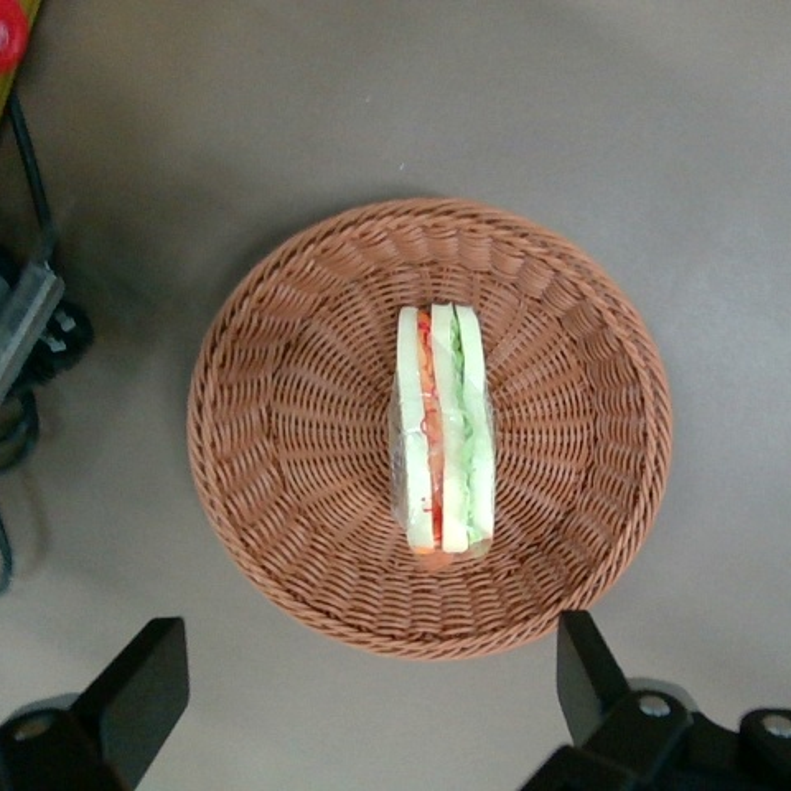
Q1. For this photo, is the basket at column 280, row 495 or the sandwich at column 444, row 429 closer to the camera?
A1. The sandwich, I think.

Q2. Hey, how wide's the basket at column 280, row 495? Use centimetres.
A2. 29.0 cm or so.

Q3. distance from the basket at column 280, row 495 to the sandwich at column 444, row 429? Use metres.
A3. It's about 0.154 m.

